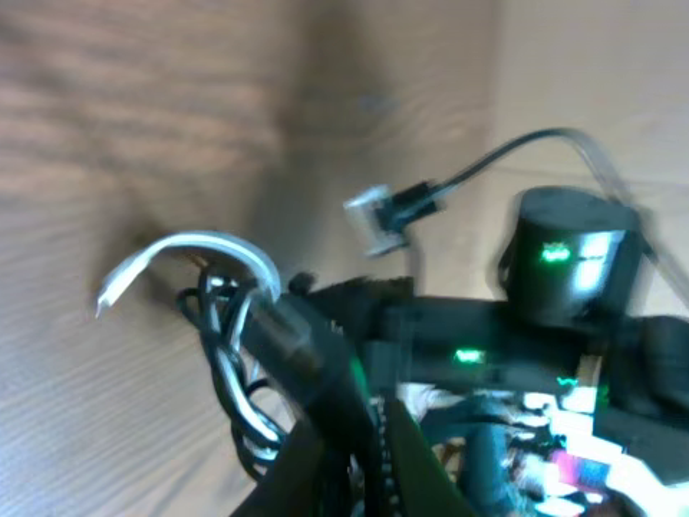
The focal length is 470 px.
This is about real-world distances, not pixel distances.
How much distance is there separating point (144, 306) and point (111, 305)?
0.78 inches

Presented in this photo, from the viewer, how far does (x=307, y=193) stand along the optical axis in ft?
1.215

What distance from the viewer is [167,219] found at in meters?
0.253

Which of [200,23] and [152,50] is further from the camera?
[200,23]

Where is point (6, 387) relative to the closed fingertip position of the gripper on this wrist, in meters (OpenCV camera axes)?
(-0.141, 0.019, 0.099)

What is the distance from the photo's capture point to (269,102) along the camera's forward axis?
30.9 cm

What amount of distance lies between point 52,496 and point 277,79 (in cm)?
26.6

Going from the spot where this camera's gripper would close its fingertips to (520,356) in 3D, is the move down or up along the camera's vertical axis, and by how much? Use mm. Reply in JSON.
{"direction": "down", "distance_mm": 21}

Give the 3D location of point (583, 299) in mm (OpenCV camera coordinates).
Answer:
(119, 20, 228)

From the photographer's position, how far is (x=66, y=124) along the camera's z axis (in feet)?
0.648

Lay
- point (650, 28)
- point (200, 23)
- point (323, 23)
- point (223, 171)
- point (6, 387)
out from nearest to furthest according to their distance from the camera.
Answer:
point (6, 387), point (200, 23), point (223, 171), point (323, 23), point (650, 28)

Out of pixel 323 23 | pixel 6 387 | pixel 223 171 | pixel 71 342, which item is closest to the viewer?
pixel 6 387

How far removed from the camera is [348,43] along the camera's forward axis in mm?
386

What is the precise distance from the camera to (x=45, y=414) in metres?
0.211

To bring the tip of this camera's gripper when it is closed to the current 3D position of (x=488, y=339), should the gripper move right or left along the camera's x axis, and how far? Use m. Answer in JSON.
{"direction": "right", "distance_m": 0.080}

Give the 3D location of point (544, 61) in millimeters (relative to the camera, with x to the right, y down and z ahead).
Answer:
(347, -342, 793)

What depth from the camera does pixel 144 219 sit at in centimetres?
24.0

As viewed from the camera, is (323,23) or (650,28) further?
(650,28)

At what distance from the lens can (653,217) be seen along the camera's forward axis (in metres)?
0.776

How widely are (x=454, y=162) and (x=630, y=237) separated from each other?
52.3 cm

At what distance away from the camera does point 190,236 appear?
0.849ft

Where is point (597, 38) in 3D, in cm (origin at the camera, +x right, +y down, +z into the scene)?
(41.7, -36.2, 74.8)

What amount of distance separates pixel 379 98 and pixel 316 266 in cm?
18.1

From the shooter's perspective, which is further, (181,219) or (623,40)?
(623,40)

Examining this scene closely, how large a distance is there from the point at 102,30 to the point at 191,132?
64 mm

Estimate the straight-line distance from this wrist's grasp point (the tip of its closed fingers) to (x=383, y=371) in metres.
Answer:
0.157

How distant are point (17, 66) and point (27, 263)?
7.6cm
